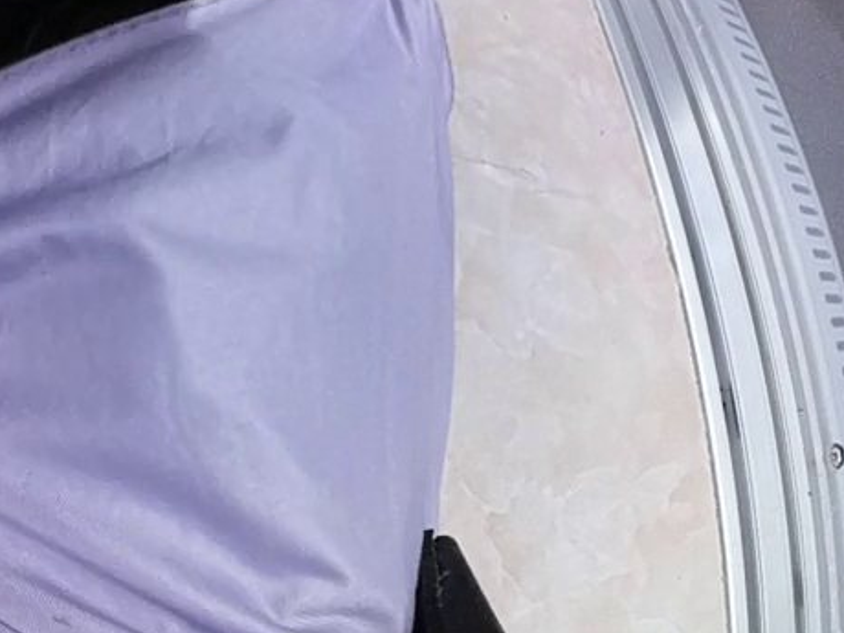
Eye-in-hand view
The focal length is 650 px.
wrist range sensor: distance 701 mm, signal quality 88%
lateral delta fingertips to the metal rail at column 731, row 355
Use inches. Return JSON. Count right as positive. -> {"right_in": 5.0}
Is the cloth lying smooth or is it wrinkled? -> It's wrinkled, with several soft creases across it.
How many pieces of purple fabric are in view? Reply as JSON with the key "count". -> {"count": 1}
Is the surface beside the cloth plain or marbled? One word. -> Marbled
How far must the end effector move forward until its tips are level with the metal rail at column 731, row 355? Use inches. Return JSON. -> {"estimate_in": 3.9}
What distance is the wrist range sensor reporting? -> 701 mm
